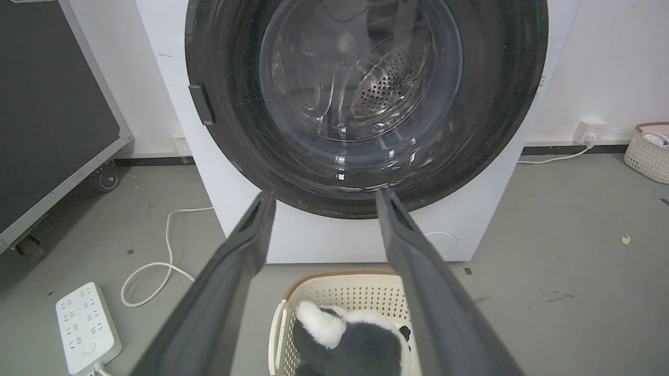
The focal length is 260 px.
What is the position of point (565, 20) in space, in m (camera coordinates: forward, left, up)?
(0.322, -0.317, 0.219)

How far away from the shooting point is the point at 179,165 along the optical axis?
1.156 meters

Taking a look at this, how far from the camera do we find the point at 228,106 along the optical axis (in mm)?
391

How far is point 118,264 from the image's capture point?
2.391 feet

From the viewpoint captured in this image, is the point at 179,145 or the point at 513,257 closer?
the point at 513,257

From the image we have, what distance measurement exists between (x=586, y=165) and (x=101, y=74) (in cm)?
190.4

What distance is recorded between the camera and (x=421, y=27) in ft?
1.191

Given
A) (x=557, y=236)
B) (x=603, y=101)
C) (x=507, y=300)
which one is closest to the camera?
(x=507, y=300)

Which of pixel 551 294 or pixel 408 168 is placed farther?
pixel 551 294

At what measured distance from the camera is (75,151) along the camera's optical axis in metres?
0.833

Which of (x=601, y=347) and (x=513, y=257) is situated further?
(x=513, y=257)

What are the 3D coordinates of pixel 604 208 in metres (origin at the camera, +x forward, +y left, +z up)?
(0.788, -0.898, -0.085)

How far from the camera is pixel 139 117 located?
1021mm

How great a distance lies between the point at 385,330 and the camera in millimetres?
428

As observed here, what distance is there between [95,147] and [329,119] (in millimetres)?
969

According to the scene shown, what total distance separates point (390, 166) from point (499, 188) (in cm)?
23.1

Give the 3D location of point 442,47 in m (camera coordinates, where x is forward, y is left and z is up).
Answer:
(0.373, -0.167, 0.200)

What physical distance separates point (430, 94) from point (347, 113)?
0.143 meters

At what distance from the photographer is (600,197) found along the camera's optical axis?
82.9cm

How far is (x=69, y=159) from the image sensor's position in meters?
0.810

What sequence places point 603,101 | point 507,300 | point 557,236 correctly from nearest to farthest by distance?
point 507,300
point 557,236
point 603,101

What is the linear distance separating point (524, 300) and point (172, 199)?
3.739 feet

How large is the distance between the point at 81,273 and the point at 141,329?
322 millimetres
